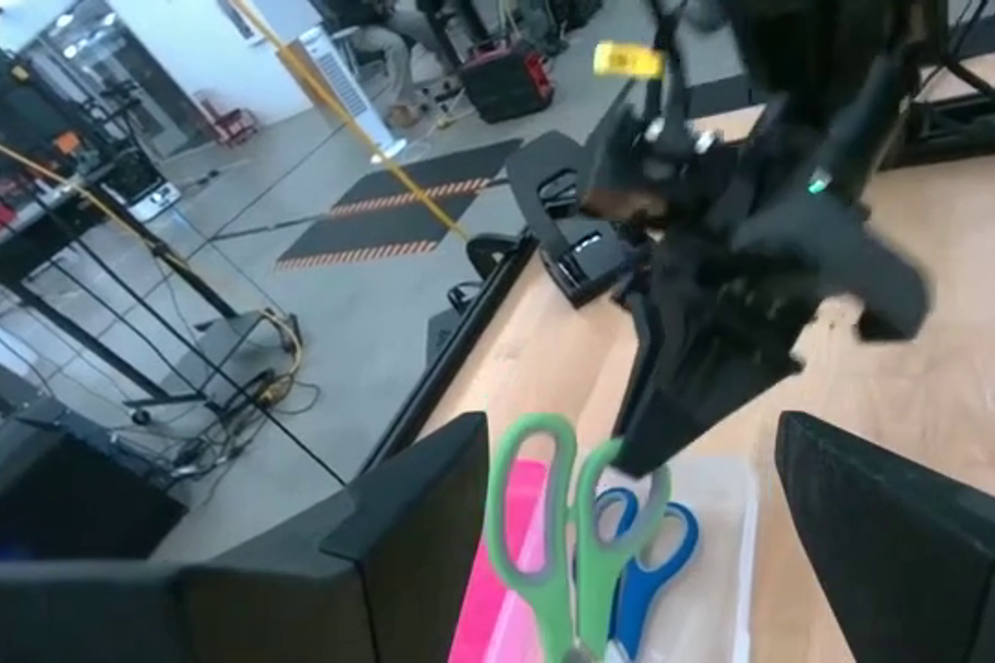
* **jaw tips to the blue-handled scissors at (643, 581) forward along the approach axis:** 17.2 cm
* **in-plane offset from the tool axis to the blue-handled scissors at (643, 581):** Right by 2.5 cm and down by 18.8 cm
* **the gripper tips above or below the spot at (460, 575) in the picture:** Above
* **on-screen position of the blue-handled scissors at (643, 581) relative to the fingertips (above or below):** Below
